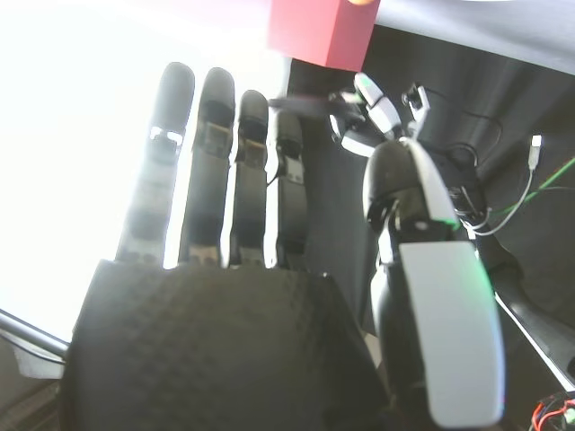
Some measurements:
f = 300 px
* **depth of the point at (327, 47):** 38.6 cm.
* **depth of the point at (2, 327):** 37.1 cm.
* **estimated 3D distance, the point at (327, 47) to the point at (2, 327):** 55.7 cm.
